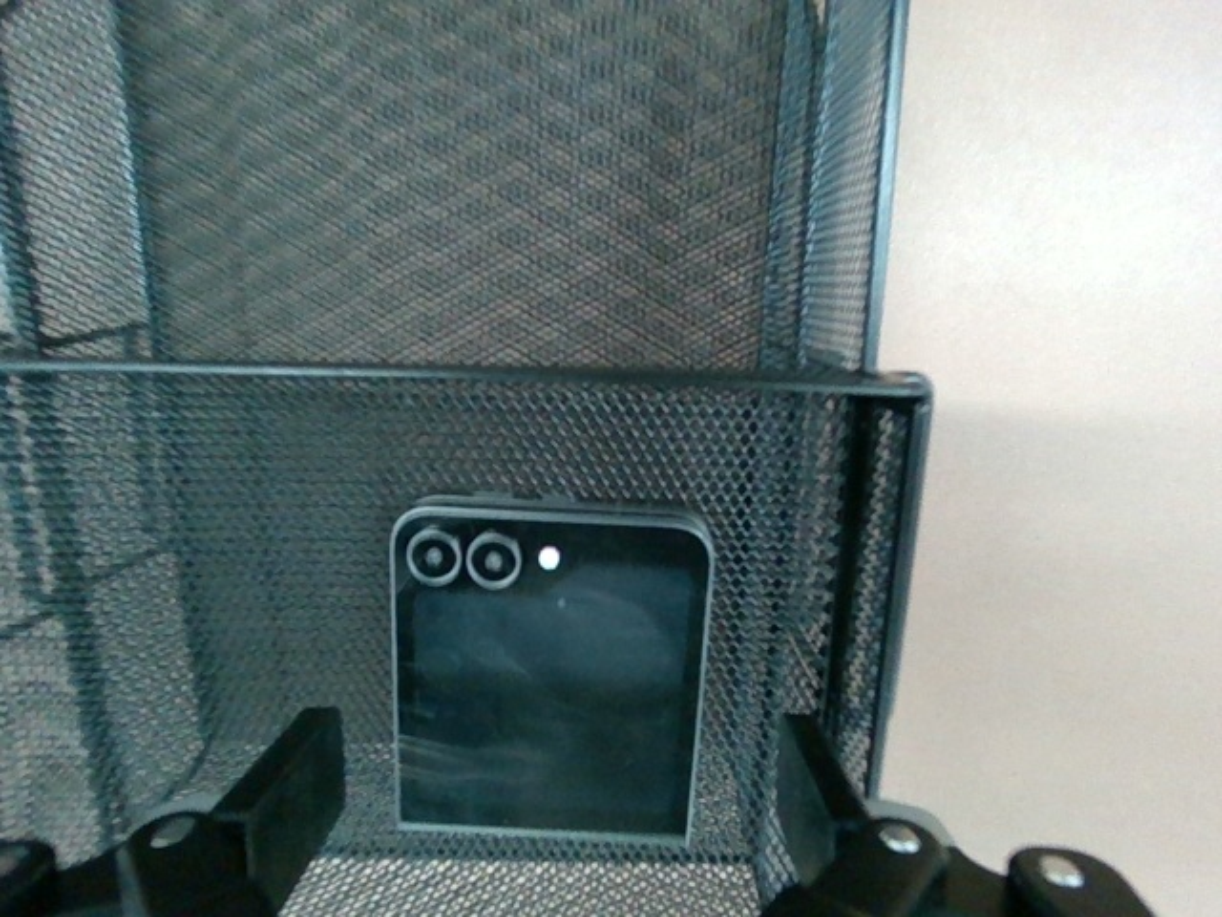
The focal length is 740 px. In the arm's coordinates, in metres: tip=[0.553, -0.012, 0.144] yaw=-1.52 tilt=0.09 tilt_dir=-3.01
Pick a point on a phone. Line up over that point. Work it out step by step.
Phone: pixel (554, 619)
Where the gripper would land: (568, 714)
Error right in the image ≈ -0.003 m
Error up in the image ≈ 0.023 m
Image right, in the arm's axes = (cos(yaw), sin(yaw)) = (cos(-1.52), sin(-1.52)) = (0.051, -0.999)
Image up, in the arm's axes = (-sin(yaw), cos(yaw)) = (0.999, 0.051)
Move = error right × image right + error up × image up = -0.003 × (0.051, -0.999) + 0.023 × (0.999, 0.051) = (0.023, 0.004) m
Goal = tip + move = (0.553, -0.012) + (0.023, 0.004) = (0.576, -0.008) m
Distance to move = √(0.023² + 0.004²) = 0.023 m
Lined up to begin with (within 0.02 m)? 0.023 ≥ 0.02, so no
